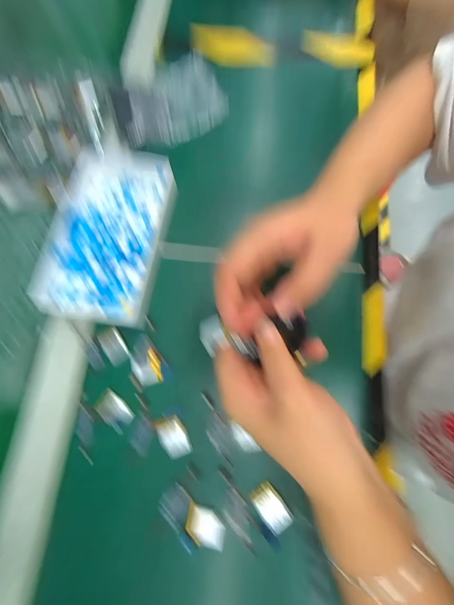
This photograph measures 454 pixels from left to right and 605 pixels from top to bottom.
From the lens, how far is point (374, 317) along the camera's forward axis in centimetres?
24.2

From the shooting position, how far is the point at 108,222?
0.271 meters

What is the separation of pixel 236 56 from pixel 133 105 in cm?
16.9

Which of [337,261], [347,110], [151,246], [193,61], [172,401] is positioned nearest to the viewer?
[337,261]

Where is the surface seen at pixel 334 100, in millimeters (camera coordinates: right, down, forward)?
(157, -297, 348)

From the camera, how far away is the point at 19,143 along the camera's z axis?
0.993 feet

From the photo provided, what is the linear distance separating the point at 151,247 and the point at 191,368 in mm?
141

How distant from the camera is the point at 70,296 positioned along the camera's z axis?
24.7cm

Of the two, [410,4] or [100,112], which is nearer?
[100,112]

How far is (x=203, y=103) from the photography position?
296mm

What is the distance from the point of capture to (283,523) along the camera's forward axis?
0.201 m

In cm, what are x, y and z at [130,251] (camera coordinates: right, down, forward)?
(-10.8, -5.7, 26.4)

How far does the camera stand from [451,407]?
17.9 cm

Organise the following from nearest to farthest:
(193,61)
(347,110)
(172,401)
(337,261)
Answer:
1. (337,261)
2. (172,401)
3. (193,61)
4. (347,110)

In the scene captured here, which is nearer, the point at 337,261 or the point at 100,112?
the point at 337,261

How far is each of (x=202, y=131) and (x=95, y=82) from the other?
0.477ft

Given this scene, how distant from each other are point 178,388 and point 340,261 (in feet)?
0.596

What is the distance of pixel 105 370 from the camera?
0.234 meters

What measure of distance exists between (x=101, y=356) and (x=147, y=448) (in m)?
0.098

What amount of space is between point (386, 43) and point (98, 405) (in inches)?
31.19

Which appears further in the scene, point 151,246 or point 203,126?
point 203,126

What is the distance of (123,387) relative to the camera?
23.2cm

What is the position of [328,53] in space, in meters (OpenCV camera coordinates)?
(0.140, -0.342, 0.326)
